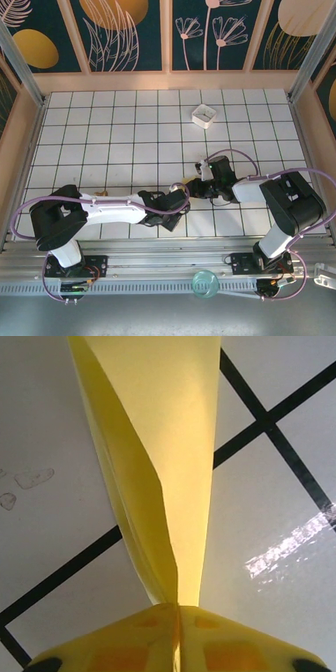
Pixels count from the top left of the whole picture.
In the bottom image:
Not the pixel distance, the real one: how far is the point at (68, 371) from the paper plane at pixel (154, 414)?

2.8 cm

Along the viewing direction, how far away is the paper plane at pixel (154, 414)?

9.3 cm

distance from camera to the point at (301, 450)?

10.1 cm

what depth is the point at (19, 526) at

10.2 cm

